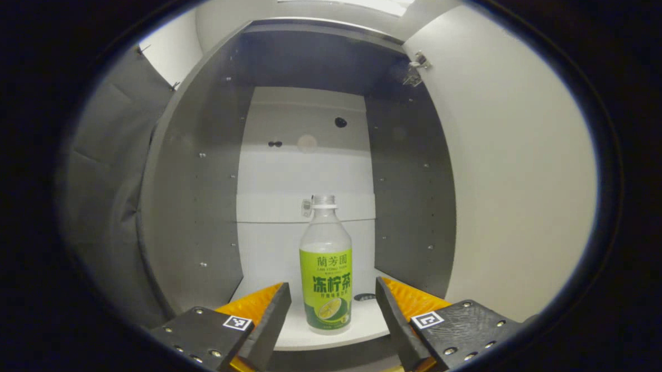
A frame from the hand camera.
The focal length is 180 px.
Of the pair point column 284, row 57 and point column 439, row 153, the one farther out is point column 284, row 57.
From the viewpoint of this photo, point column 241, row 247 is 37.5 cm away.
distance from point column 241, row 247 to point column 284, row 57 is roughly 56.3 cm
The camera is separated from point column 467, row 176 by 20.0 cm.
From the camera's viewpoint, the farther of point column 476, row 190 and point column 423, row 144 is point column 423, row 144.
